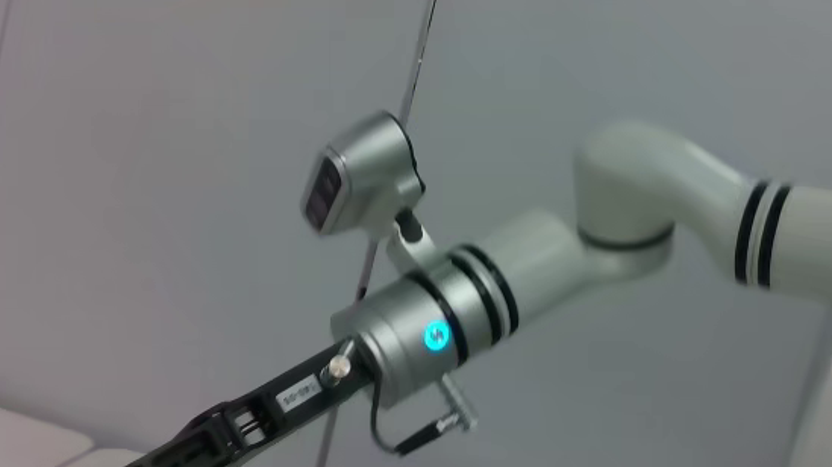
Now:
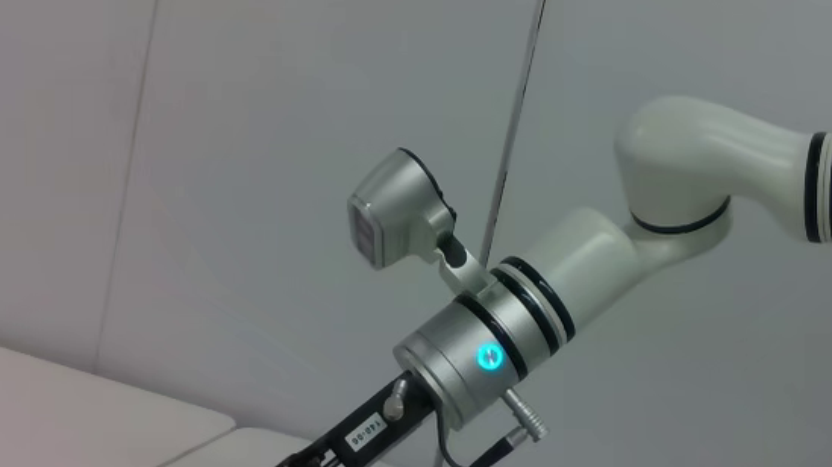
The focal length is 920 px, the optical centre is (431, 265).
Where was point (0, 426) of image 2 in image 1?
out of view
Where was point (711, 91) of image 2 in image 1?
[601, 106]
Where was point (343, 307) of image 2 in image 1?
[216, 318]
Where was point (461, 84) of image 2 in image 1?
[347, 86]
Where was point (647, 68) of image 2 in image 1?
[539, 80]
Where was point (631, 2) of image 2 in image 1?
[524, 10]
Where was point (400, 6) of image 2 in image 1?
[284, 1]
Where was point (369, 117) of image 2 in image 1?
[248, 117]
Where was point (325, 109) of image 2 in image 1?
[200, 106]
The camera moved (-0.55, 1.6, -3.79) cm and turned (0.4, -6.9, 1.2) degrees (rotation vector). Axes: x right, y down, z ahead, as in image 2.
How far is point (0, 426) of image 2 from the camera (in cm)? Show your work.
In image 1: out of view, so can't triangulate
Depth by eye ≈ 77.8 cm
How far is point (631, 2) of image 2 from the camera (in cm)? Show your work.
In image 1: (524, 10)
Lens distortion: small
With the camera's turn undone = (524, 10) rotated by (-0.4, 6.9, -1.2) degrees = (632, 9)
Disparity in y = 9 − 2 = 7 px, too small to triangulate
Depth by eye ≈ 80.5 cm
